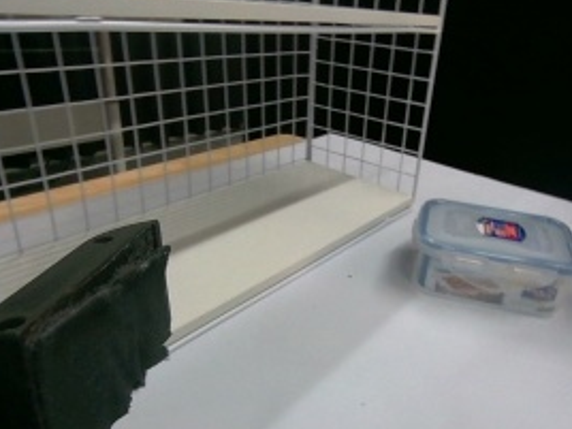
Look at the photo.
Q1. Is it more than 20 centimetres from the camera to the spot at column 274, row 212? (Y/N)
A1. Y.

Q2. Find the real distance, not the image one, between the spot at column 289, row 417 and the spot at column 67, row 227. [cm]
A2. 26.2

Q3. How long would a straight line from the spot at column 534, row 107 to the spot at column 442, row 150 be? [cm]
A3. 17.7

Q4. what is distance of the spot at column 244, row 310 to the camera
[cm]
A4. 33.9

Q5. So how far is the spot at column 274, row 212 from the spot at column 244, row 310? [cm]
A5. 13.7

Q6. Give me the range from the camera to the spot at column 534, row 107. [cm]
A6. 69.3

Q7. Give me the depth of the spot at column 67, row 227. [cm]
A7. 41.1

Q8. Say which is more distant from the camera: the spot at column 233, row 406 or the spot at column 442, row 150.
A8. spot at column 442, row 150

